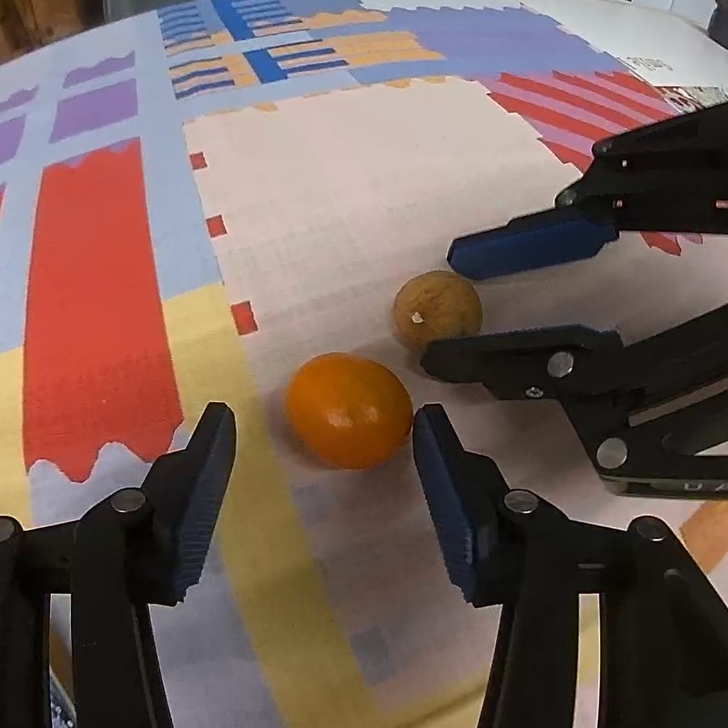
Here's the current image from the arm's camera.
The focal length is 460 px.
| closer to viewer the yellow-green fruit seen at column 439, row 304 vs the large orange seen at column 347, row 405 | The large orange |
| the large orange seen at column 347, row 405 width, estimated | 3.4 cm |
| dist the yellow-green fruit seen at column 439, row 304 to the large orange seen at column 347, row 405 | 4.5 cm |
